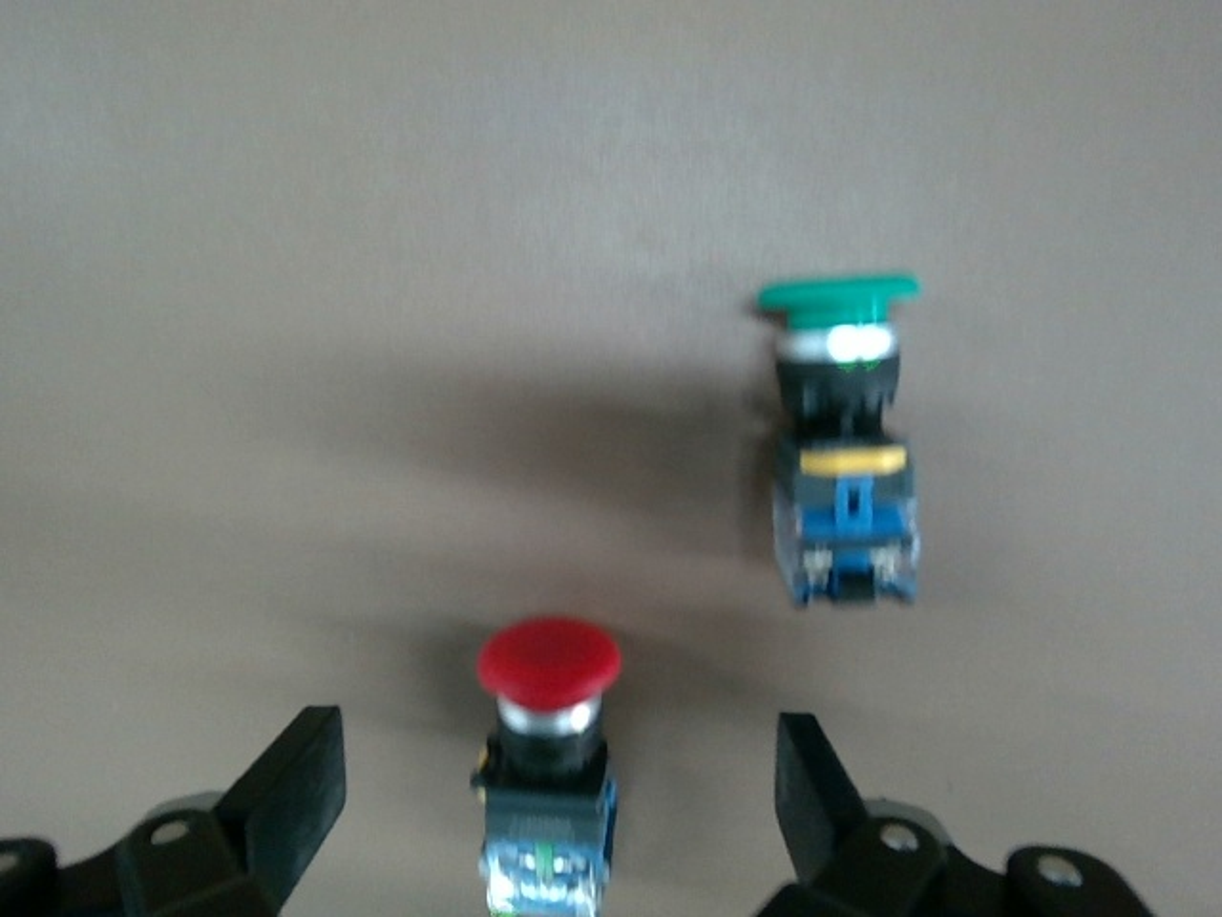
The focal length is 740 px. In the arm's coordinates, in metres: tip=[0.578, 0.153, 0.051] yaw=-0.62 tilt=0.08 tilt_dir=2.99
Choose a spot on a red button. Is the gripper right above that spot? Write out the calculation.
Red button: at (550, 660)
Where the gripper would land: (581, 674)
Offset right in the image ≈ -0.009 m
Offset up in the image ≈ 0.001 m
Image right, in the arm's axes = (cos(yaw), sin(yaw)) = (cos(-0.62), sin(-0.62)) = (0.814, -0.581)
Image up, in the arm's axes = (-sin(yaw), cos(yaw)) = (0.581, 0.814)
Move = offset right * image right + offset up * image up = -0.009 * (0.814, -0.581) + 0.001 * (0.581, 0.814) = (-0.007, 0.006) m
New position = tip + move = (0.578, 0.153) + (-0.007, 0.006) = (0.571, 0.159) m
Length of the move = sqrt((-0.007)^2 + 0.006^2) = 0.009 m
Lined up (within 0.02 m)? 0.009 < 0.02, so yes
